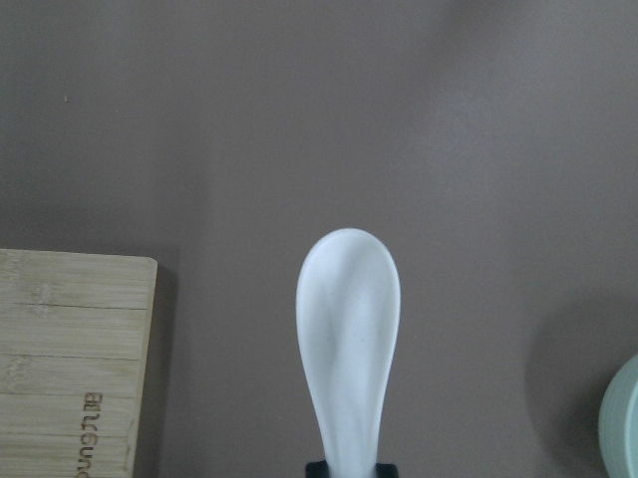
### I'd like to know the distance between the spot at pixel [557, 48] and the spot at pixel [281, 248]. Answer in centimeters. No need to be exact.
28 cm

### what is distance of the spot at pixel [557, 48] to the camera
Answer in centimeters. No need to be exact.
38 cm

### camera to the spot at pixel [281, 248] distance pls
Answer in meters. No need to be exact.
0.32 m

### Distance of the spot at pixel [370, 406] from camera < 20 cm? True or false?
true

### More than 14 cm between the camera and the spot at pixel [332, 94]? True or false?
true

